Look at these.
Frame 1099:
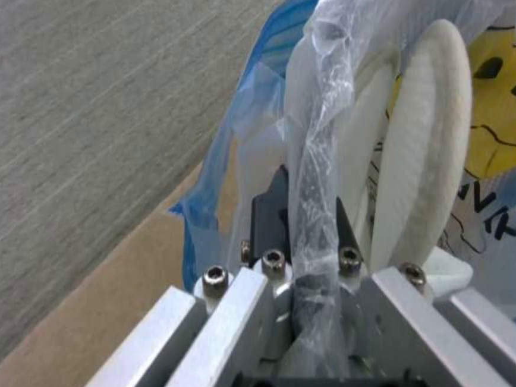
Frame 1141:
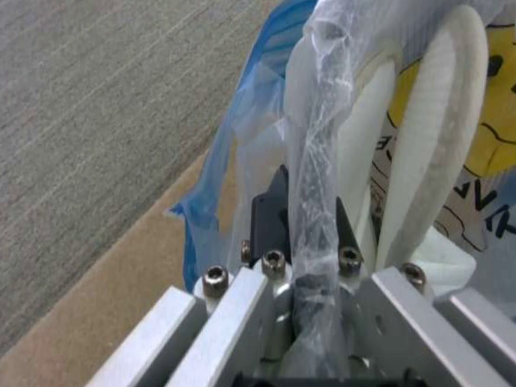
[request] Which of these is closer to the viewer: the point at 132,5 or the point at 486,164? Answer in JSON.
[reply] {"answer": "point at 486,164"}
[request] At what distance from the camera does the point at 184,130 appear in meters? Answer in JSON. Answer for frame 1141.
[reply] {"answer_m": 0.587}
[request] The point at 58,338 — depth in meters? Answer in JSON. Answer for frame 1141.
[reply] {"answer_m": 0.429}
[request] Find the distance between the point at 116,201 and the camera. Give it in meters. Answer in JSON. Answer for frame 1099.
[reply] {"answer_m": 0.553}
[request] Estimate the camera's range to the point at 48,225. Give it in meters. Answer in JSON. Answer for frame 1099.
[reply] {"answer_m": 0.533}
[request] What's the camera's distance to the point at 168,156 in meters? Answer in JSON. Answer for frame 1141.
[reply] {"answer_m": 0.564}
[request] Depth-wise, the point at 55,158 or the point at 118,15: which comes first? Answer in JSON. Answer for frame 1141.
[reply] {"answer": "point at 55,158"}
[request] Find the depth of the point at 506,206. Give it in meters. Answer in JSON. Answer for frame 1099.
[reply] {"answer_m": 0.225}
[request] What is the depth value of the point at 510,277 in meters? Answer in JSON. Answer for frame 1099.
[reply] {"answer_m": 0.228}
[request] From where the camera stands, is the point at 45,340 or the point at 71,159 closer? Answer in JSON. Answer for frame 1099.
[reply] {"answer": "point at 45,340"}
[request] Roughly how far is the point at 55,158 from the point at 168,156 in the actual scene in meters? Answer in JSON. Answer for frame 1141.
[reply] {"answer_m": 0.235}
